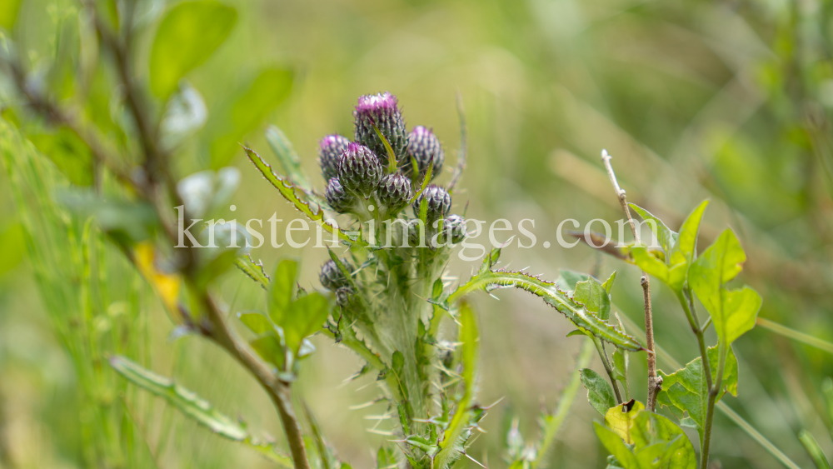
Give me the range from the camera to the small green leaflet near (716,292).
around 0.149 meters

What's the camera's distance to the twig near (646,290)?
around 0.172 meters

Distance from the cluster of flower buds near (376,176) to the broad green leaf near (551,301)?
around 0.055 meters

How far away from the viewer does the thistle flower bud near (383,121) sit?
around 0.190 meters

what is distance of the cluster of flower buds to the camera
around 0.171 meters

Estimate depth: the broad green leaf near (551,301).
around 0.162 meters

whats closer to the camera point (98,291) or point (399,320)
point (399,320)

Estimate, in the real 3D scene, the distance from the thistle flower bud near (383,121) to the small green leaflet near (716,292).
around 0.100 meters

